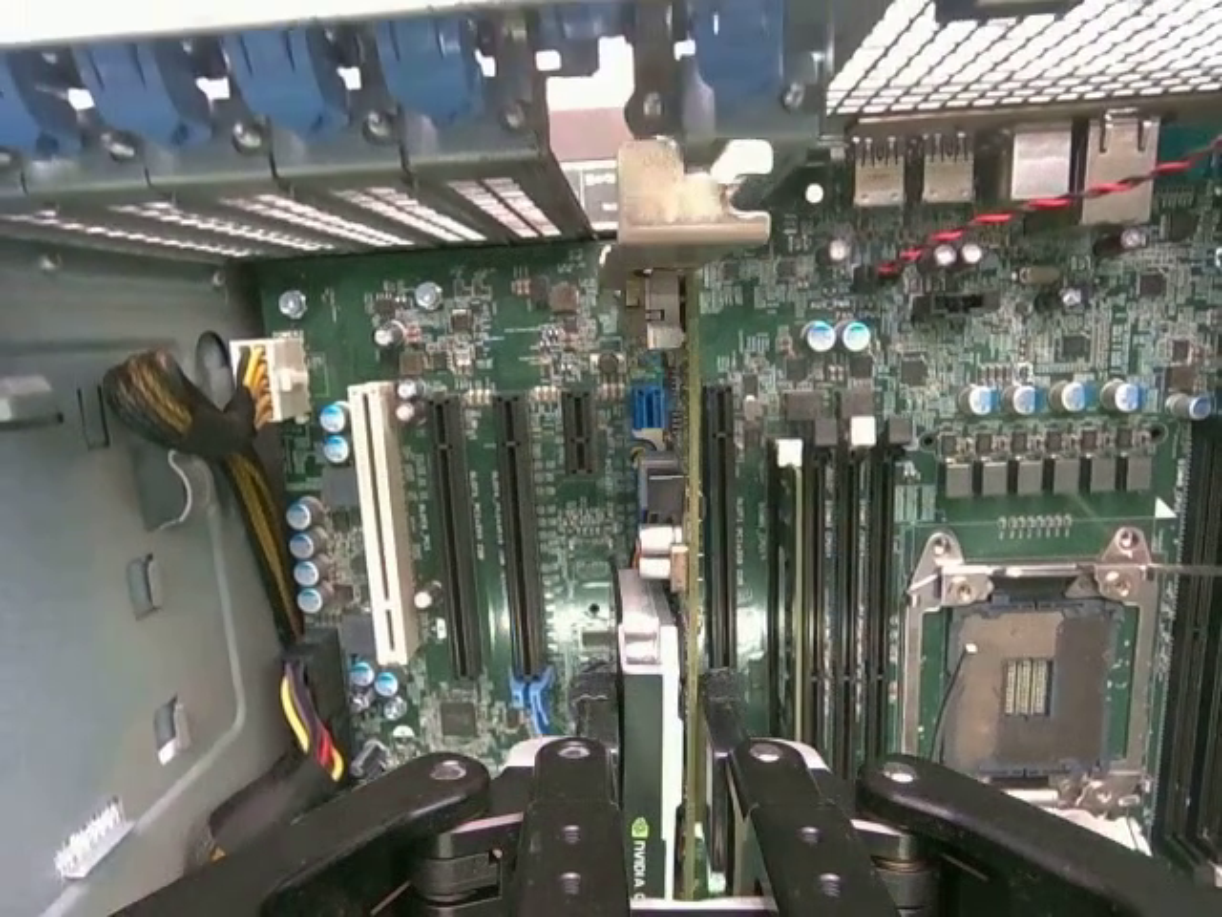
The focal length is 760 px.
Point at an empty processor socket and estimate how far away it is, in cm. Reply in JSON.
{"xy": [1032, 669], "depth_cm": 23.4}
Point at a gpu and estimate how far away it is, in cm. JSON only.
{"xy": [650, 669], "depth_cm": 13.9}
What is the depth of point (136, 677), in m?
0.179
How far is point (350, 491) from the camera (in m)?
0.231
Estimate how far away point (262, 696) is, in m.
0.232
